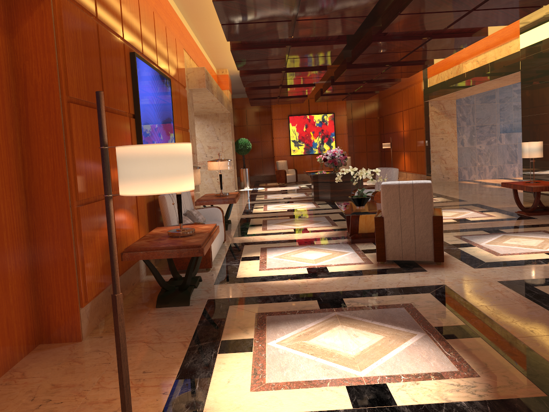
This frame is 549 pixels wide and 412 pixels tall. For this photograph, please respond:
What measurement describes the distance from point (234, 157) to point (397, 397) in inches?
564

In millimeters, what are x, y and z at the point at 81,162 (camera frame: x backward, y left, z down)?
(-3766, 1532, -191)

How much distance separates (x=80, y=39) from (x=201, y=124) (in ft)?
39.2

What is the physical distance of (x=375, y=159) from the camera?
75.0 ft

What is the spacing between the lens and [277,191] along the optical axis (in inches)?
636

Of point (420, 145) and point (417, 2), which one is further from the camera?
point (420, 145)

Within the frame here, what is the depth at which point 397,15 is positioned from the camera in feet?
23.4

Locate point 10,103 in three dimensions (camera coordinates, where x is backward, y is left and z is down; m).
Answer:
(-3.47, 1.93, -0.61)

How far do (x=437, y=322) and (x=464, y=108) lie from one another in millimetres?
13884

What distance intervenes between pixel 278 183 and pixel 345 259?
14100 mm

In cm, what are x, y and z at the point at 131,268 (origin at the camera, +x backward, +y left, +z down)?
(-506, 153, 87)

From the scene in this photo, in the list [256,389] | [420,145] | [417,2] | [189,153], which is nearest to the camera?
[189,153]

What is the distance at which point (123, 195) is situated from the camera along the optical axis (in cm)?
185

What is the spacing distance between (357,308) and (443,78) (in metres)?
12.1

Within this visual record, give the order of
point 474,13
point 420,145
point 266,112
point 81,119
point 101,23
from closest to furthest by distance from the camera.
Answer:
point 81,119 → point 101,23 → point 474,13 → point 420,145 → point 266,112

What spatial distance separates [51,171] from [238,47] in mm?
5861

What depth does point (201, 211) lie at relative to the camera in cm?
725

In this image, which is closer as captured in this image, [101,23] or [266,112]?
[101,23]

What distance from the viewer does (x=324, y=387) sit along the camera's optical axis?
276 cm

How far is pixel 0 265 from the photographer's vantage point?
3.22 m

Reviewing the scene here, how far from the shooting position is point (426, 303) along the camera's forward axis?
13.4ft

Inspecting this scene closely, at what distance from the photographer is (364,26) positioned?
11.1m

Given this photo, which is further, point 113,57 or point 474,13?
point 474,13
